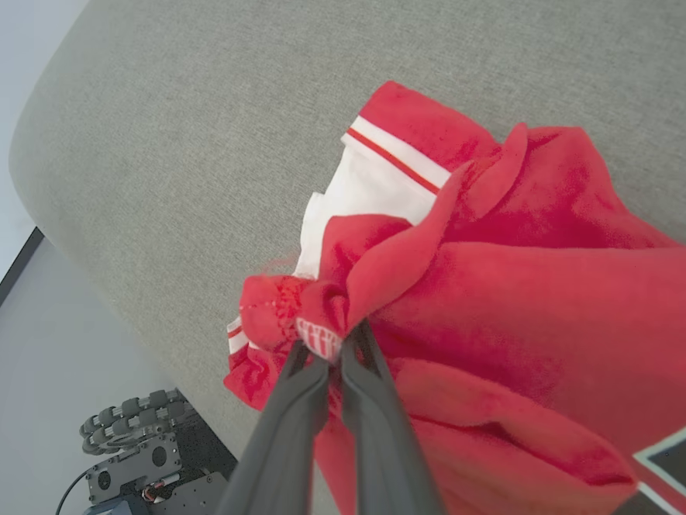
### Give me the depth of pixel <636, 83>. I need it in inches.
about 7.4in

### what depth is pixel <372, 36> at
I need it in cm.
about 24.9cm

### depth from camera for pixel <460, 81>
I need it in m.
about 0.219m

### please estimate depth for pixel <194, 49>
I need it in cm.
about 31.6cm

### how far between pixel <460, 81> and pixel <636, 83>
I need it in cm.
about 8.5cm

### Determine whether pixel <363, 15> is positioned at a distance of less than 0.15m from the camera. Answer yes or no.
no

